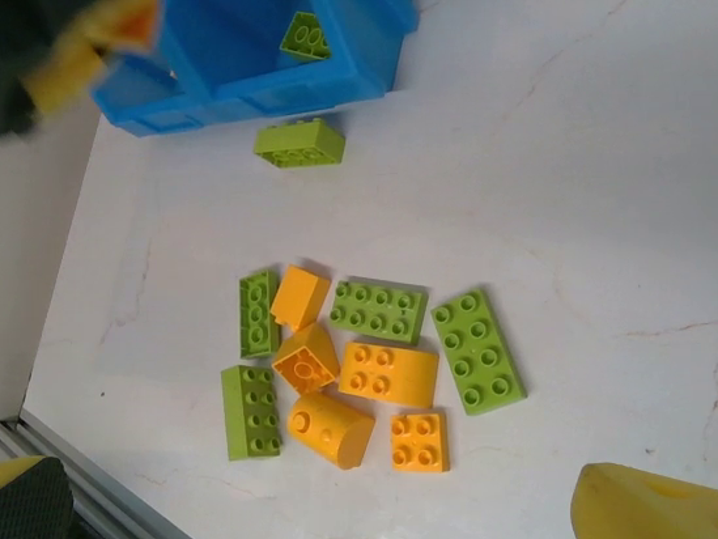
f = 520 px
1. Tap the green brick located at (480, 363) on its left side, camera view. Does the green brick located at (480, 363) end up closer or farther, relative to the lime green lego located at (297, 144)?
farther
2. If the picture were flipped upside down, would the lime green lego located at (297, 144) be below the green brick located at (480, 363)?
yes
3. Starting at the lime green lego located at (297, 144) and applying the offset to the green brick located at (480, 363) twice, on which side of the green brick located at (480, 363) do you land, right or left?
right
4. If the picture were mirrored top-to-bottom, would the green brick located at (480, 363) then sit nearer the bottom edge than the lime green lego located at (297, 144)?
no
